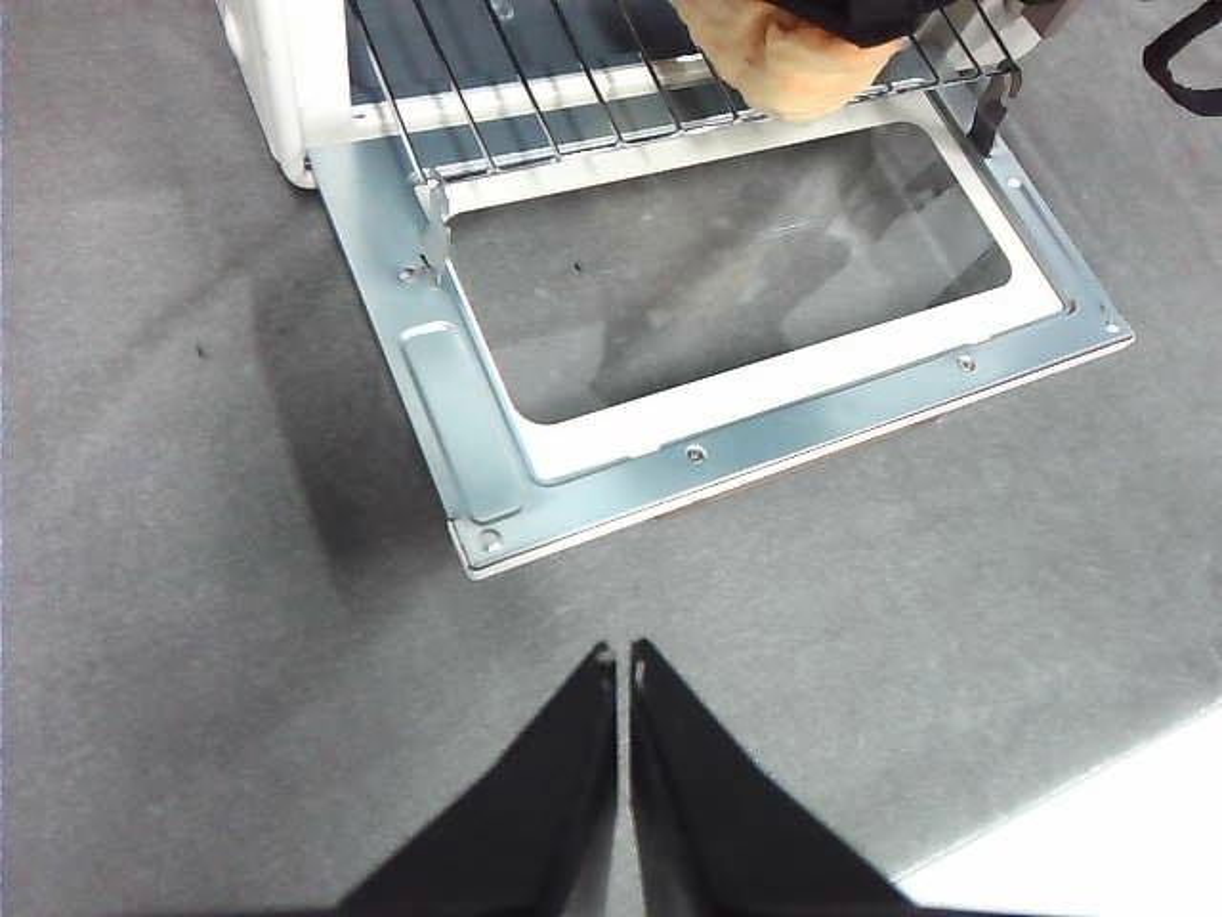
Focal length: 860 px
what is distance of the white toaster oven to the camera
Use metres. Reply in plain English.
Estimated at 0.359 m.
